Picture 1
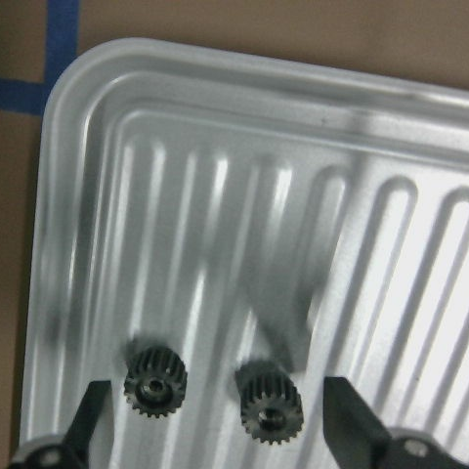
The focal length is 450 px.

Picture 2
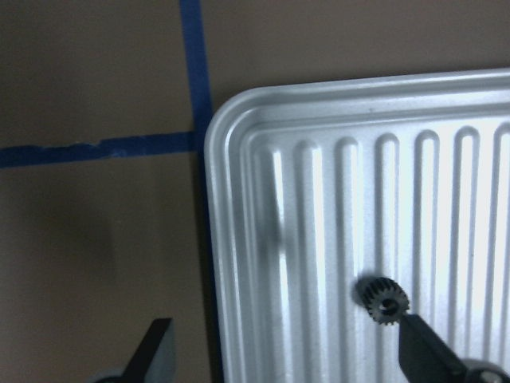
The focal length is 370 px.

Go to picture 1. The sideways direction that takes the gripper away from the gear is right.
